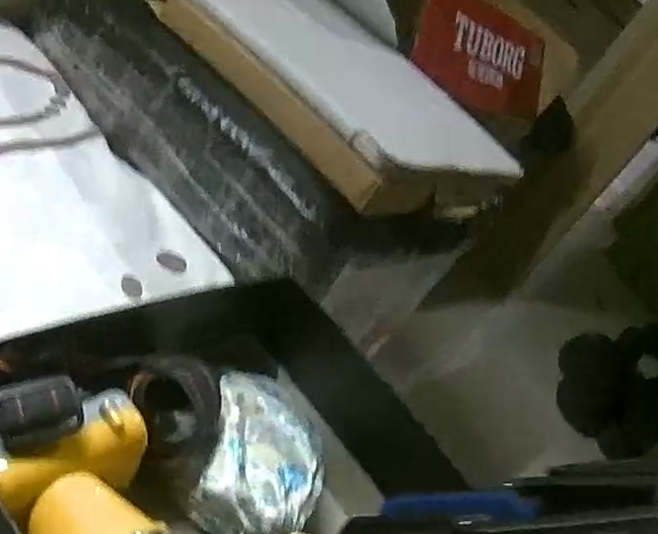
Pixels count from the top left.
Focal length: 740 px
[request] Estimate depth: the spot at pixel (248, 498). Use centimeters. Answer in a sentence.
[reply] The estimated depth of the spot at pixel (248, 498) from the camera is 28.8 centimetres.
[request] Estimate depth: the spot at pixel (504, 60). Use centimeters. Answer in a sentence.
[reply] The estimated depth of the spot at pixel (504, 60) from the camera is 75.9 centimetres.
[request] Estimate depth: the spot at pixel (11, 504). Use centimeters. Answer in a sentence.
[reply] The estimated depth of the spot at pixel (11, 504) from the camera is 21.2 centimetres.
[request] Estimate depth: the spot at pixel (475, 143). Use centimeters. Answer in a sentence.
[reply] The estimated depth of the spot at pixel (475, 143) from the camera is 53.1 centimetres.
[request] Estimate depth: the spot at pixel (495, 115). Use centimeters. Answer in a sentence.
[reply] The estimated depth of the spot at pixel (495, 115) from the camera is 77.6 centimetres.
